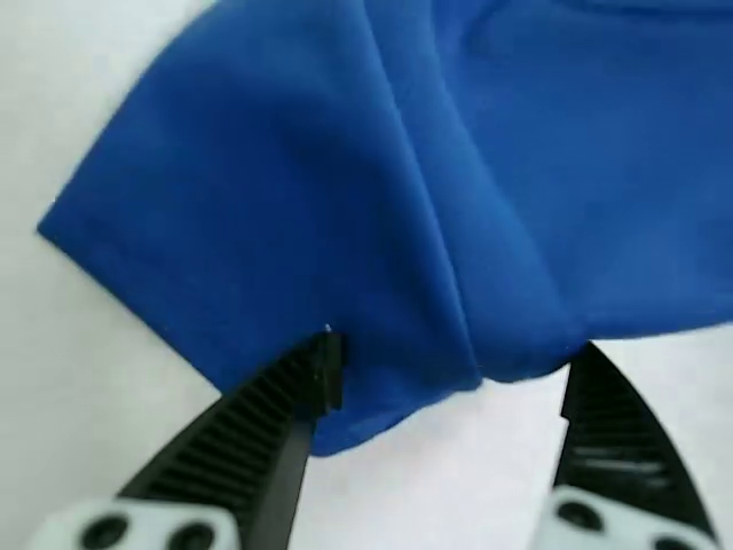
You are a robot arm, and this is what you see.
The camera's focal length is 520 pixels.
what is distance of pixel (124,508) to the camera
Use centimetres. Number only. 7.3
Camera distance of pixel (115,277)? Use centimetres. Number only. 14.9
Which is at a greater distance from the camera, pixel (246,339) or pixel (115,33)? pixel (246,339)
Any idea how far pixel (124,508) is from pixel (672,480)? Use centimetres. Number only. 8.1
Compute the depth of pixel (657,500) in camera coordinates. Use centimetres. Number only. 7.6
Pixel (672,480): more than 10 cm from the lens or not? No.
